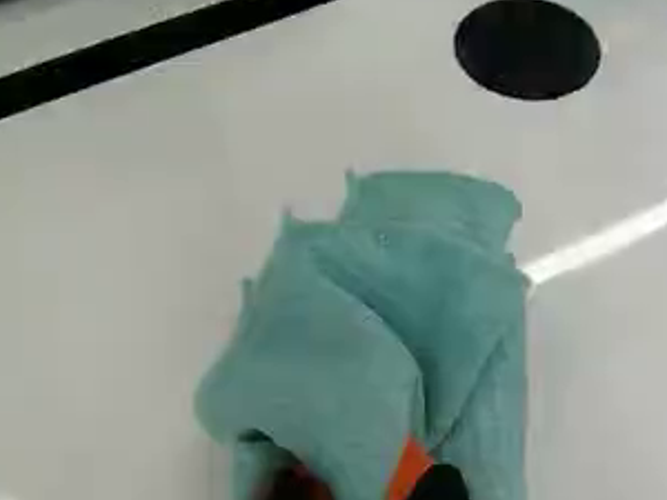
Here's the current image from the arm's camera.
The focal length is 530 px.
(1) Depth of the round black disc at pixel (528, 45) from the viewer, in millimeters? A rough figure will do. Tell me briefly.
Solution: It's 360 millimeters away.
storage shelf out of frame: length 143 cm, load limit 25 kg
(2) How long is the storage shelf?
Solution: The storage shelf is 143 cm long.
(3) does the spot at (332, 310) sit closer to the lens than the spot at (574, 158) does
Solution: yes
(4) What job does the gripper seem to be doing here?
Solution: It seems to be handling a cloth, maybe folding it or wiping the surface.
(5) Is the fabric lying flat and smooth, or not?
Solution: No, folded and rumpled
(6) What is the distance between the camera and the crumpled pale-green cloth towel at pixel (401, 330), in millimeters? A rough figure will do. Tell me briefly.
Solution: 160 millimeters.
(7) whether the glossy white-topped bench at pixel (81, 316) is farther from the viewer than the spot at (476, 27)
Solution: no
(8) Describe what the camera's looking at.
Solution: A teal cloth lies bunched on a glossy white surface, with a black round spot and a black strip further back and orange and black gripper parts at the bottom edge.
